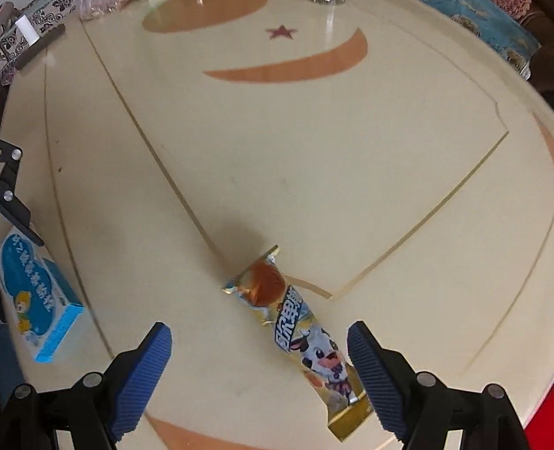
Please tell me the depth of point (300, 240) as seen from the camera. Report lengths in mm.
165
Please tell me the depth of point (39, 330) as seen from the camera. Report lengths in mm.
123
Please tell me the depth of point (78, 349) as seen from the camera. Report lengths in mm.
139
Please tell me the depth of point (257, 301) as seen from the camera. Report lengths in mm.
129
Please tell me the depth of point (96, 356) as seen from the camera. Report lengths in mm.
138
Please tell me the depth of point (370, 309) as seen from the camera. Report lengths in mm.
149
